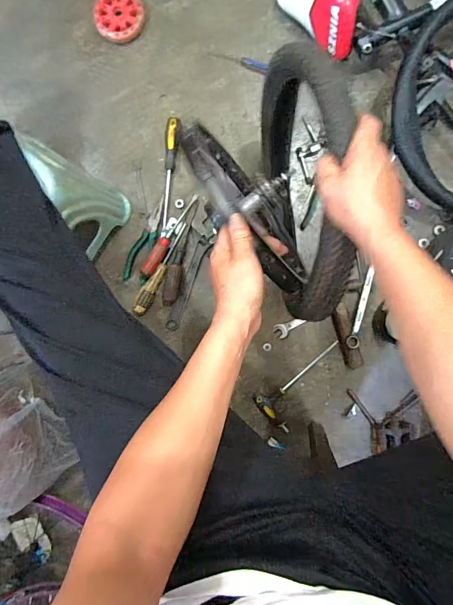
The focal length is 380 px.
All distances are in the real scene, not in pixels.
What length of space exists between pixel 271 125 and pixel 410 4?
0.42 m

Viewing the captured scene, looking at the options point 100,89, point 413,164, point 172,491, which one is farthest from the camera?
point 100,89

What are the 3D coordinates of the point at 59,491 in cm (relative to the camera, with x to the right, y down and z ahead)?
(-31.6, 35.5, 70.7)

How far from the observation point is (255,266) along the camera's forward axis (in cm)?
42.5

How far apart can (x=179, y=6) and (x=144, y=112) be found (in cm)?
22.4

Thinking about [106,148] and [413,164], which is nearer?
[413,164]

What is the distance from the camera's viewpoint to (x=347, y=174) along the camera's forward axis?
393 millimetres

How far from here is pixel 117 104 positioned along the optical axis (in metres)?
0.77

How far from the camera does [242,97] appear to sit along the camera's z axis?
2.525ft

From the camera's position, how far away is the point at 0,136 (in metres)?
0.55

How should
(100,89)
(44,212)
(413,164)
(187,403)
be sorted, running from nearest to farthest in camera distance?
1. (187,403)
2. (44,212)
3. (413,164)
4. (100,89)

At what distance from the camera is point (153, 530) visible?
1.047 ft

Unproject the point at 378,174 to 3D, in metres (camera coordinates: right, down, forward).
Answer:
(0.153, -0.130, 0.385)

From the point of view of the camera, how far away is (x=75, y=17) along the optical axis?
76.6cm

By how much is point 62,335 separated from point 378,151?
431 mm

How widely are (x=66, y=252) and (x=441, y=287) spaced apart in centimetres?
47.8

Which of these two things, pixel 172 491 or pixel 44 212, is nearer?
pixel 172 491

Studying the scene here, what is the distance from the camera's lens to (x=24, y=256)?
1.729 feet

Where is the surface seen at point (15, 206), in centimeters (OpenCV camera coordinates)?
(-30.7, -13.9, 54.1)

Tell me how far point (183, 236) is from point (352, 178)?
1.418 feet

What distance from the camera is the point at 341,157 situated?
1.356ft

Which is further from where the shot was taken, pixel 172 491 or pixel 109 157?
pixel 109 157

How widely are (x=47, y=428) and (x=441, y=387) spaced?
535mm
